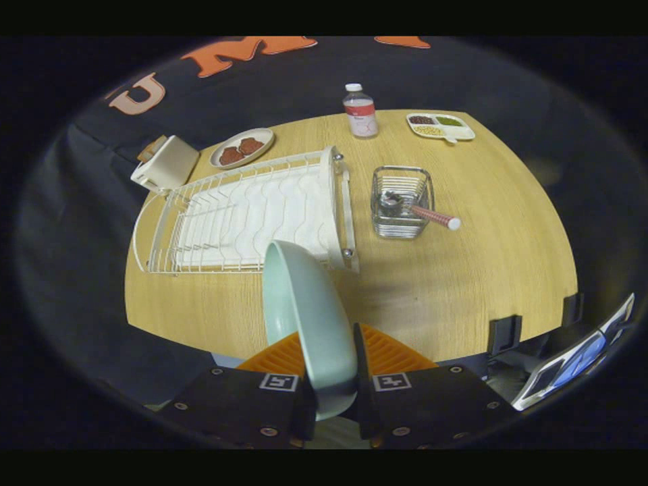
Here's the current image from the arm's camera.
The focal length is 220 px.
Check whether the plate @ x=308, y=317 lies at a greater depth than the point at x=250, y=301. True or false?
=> False.
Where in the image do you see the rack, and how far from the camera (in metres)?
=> x=244, y=216, 0.43 m
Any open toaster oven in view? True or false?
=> False.
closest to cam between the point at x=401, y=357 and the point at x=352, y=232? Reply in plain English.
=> Checking the point at x=401, y=357 against the point at x=352, y=232, the one with less depth is the point at x=401, y=357.
